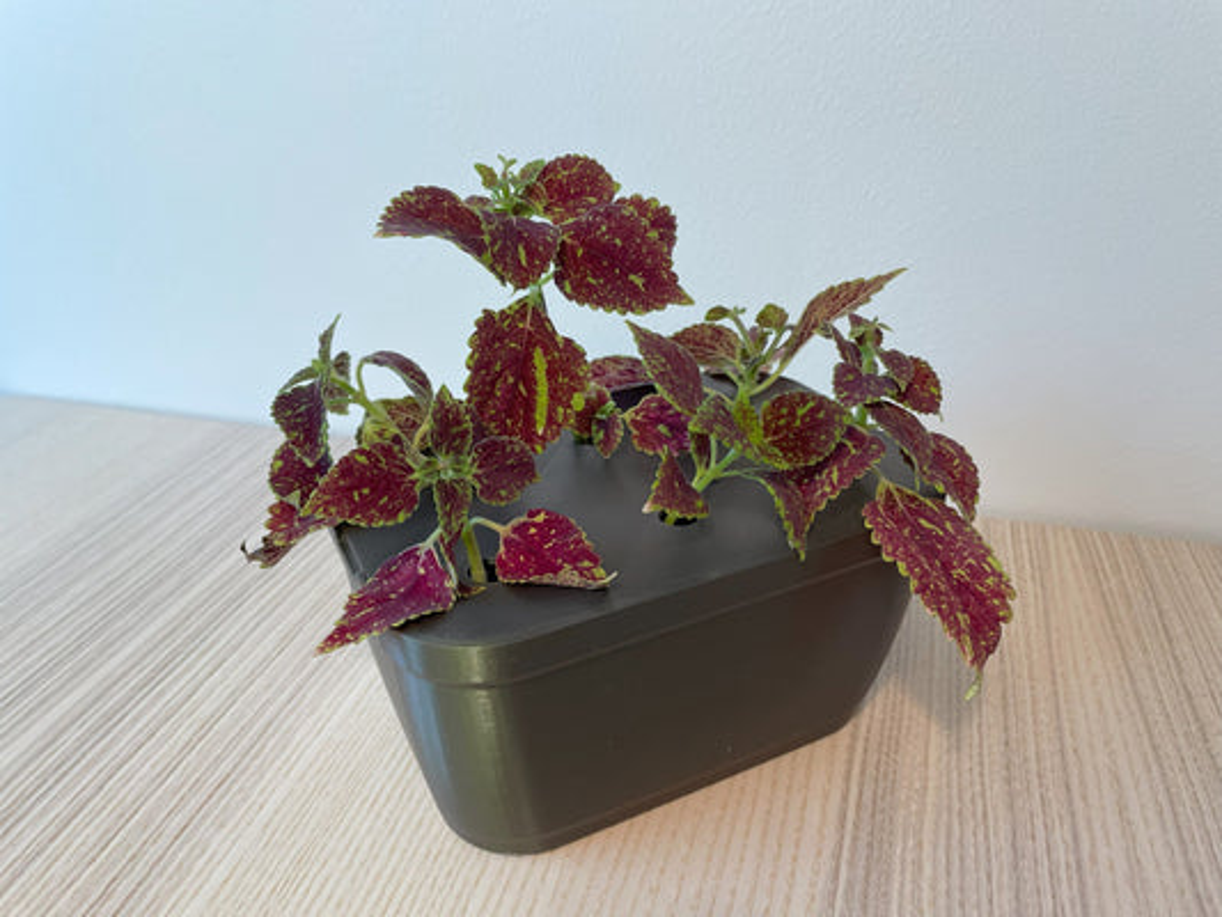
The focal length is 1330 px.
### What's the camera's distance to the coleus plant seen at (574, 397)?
Roughly 37.0 cm.

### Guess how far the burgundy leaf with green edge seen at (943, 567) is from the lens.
Roughly 39.6 cm.

